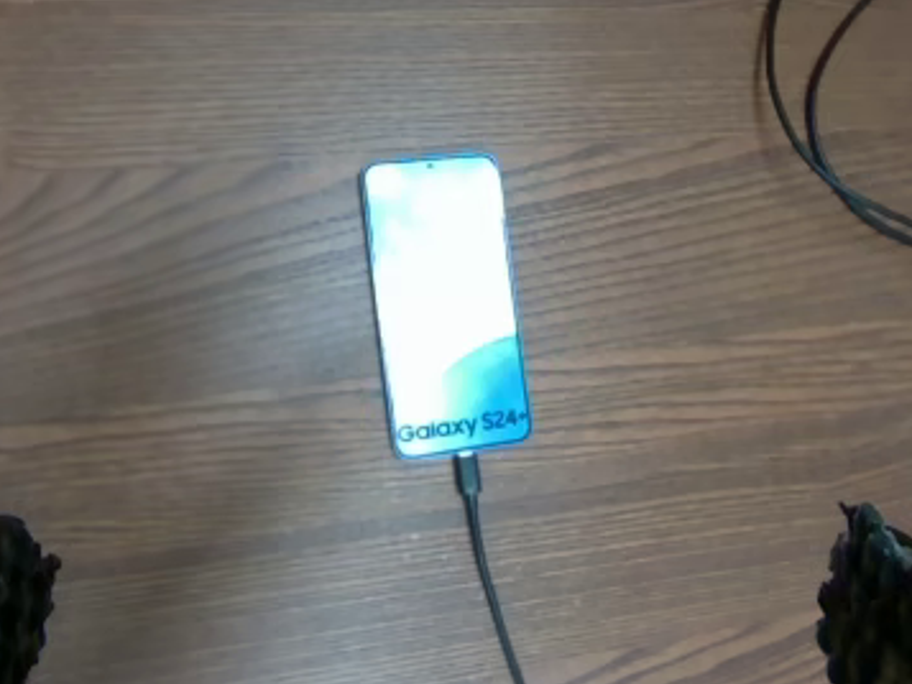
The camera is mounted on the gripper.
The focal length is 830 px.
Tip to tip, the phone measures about sixteen centimetres.
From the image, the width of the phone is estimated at seven centimetres.
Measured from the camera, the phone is forty-five centimetres away.
